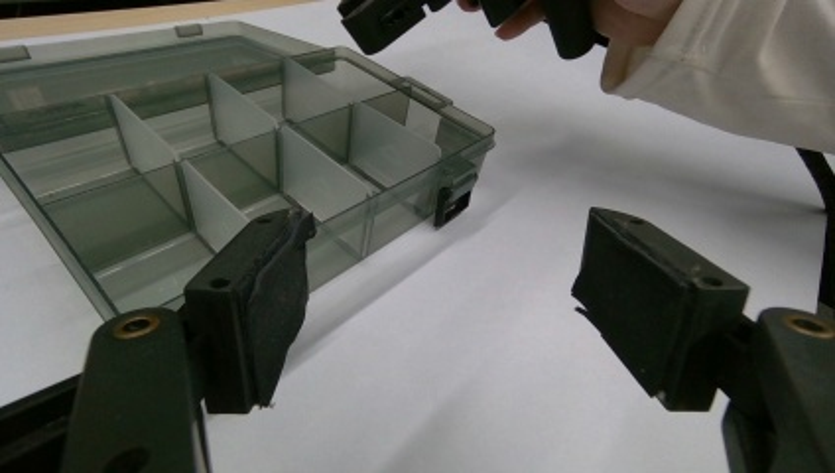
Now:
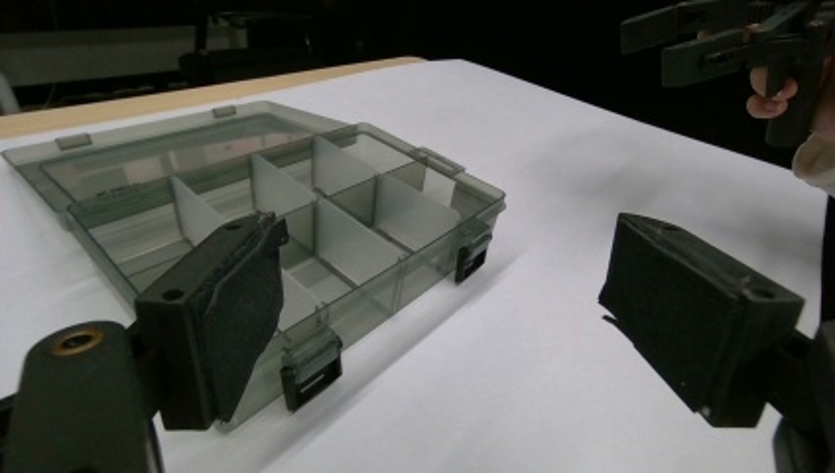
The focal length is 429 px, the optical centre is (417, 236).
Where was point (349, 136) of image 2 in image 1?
[325, 62]
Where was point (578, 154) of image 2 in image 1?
[578, 95]
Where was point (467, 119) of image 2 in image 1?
[461, 52]
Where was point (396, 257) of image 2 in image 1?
[365, 193]
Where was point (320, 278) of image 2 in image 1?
hidden
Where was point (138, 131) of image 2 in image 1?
[87, 47]
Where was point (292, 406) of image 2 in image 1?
hidden
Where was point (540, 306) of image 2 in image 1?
[525, 254]
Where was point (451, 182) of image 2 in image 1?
[437, 116]
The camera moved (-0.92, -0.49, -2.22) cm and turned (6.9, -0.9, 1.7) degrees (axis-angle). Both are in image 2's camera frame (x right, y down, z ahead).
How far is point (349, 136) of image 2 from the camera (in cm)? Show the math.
Same point in image 1: (325, 62)
Lens distortion: small
With the camera's turn undone = (325, 62) rotated by (-6.9, 0.9, -1.7) degrees = (331, 123)
Parallax in x = 331 - 349 = -18 px
Pixels from centre = 331 - 417 = -86 px
Depth = (focal length · move right - pixels from centre · move ahead) / parallax = (429 · (-0.92) - (-86) · (-2.22)) / (-18) = (-394.68 - 190.92) / (-18) = -585.6 / (-18) = 32.5 cm
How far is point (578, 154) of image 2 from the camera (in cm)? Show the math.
Same point in image 1: (578, 95)
Lens distortion: small
With the camera's turn undone = (578, 95) rotated by (-6.9, 0.9, -1.7) degrees = (577, 145)
Parallax in y = 145 - 154 = -9 px, too small to triangulate
Depth by eye ≈ 44.4 cm
